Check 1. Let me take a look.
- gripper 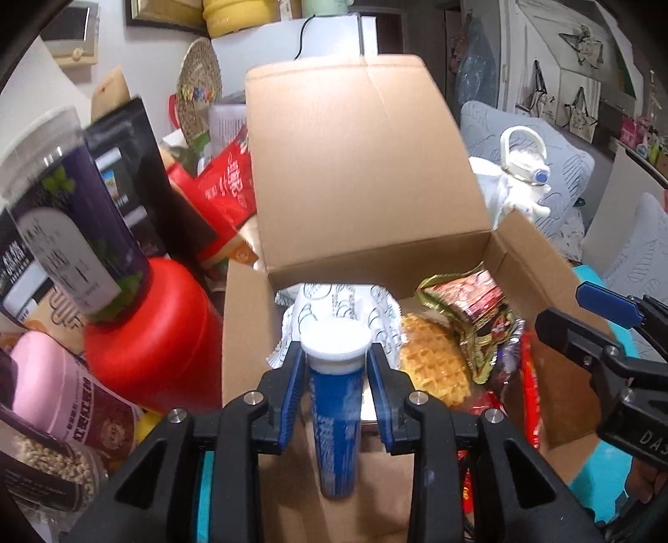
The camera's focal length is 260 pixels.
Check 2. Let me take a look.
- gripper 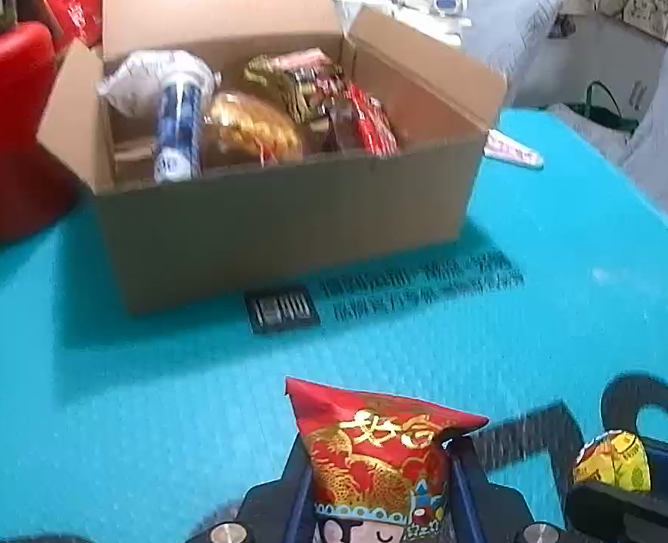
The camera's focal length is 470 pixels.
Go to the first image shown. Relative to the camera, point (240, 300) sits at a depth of 16.4 centimetres.
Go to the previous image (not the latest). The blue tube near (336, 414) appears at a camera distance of 10.3 centimetres.
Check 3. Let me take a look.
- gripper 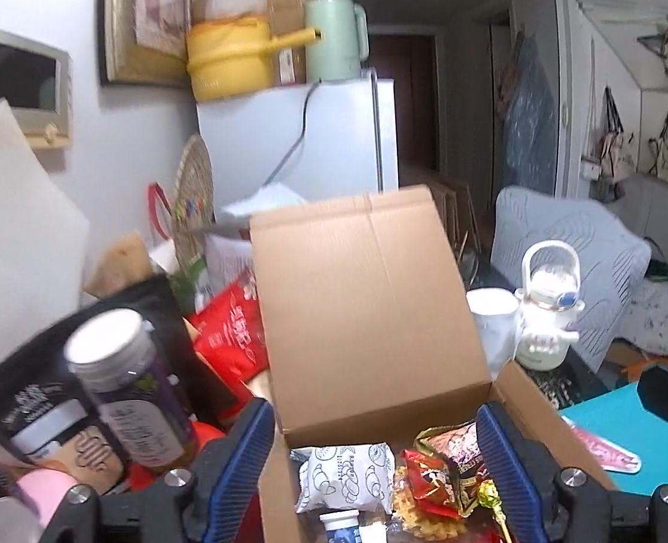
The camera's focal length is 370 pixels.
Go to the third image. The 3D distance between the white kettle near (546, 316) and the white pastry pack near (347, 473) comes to 35.3 centimetres.
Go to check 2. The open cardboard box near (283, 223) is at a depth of 25.0 centimetres.
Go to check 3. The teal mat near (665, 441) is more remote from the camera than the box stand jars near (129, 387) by 9.6 centimetres.
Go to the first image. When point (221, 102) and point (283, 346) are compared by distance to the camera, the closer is point (283, 346).
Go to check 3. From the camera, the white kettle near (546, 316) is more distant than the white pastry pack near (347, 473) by 17.1 centimetres.
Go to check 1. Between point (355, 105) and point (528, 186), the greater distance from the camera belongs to point (528, 186).
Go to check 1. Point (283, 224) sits 21.1 centimetres from the camera.
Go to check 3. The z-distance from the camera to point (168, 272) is 57.8 centimetres.
